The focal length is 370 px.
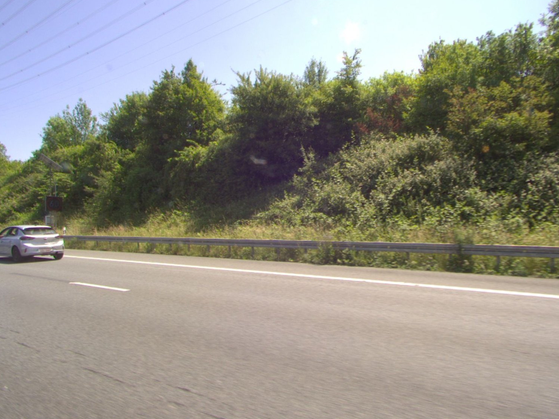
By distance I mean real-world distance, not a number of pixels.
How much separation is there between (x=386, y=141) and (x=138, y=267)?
14.2 meters

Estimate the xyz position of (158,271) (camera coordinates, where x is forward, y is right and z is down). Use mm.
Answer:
(11658, -3781, 1855)

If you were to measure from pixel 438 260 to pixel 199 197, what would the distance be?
17455mm

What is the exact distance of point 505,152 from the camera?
1567 cm

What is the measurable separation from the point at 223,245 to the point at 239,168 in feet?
29.5

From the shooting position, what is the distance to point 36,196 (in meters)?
36.9

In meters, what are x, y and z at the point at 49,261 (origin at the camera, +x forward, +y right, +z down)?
(14.78, -9.02, 1.98)

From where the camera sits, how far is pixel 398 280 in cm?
929

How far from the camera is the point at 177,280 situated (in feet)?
31.7

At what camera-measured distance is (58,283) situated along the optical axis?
9.35 m

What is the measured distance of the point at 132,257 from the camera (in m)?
16.6

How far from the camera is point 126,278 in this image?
10279 millimetres

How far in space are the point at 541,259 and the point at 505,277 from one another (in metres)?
1.48

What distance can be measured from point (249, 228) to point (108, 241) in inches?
375

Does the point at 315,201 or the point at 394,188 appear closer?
the point at 394,188

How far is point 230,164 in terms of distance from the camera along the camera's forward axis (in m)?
25.0

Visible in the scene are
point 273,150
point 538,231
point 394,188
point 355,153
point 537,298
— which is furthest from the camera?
point 273,150

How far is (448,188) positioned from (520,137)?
155 inches

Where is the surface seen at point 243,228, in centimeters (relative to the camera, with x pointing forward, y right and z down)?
(1898, -186, 95)

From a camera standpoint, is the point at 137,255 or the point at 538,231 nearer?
the point at 538,231

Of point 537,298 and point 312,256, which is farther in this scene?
point 312,256

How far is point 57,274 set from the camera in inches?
439

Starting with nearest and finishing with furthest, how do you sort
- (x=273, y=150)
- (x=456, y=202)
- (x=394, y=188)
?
(x=456, y=202) → (x=394, y=188) → (x=273, y=150)
